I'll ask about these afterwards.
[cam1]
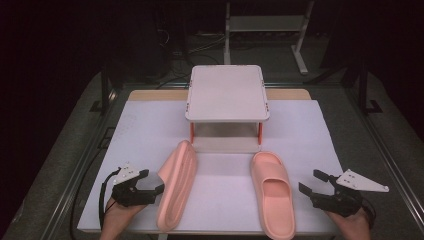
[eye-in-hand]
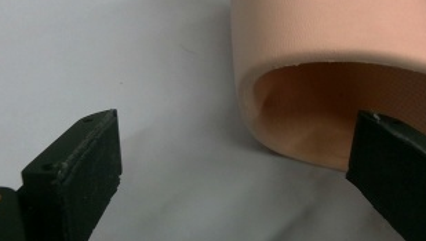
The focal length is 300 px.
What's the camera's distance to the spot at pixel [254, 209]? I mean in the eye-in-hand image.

0.128 meters

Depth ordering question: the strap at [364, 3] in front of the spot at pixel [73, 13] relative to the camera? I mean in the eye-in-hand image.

yes

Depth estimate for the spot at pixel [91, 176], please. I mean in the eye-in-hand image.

0.077 meters

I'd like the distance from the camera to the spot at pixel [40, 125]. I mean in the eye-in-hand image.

0.138 meters

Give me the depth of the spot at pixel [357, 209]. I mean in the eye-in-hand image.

0.134 meters

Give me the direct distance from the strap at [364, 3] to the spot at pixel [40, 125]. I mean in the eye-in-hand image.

0.139 meters

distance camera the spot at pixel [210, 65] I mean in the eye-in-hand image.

0.173 meters

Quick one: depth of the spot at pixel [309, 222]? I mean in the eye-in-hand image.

0.128 meters

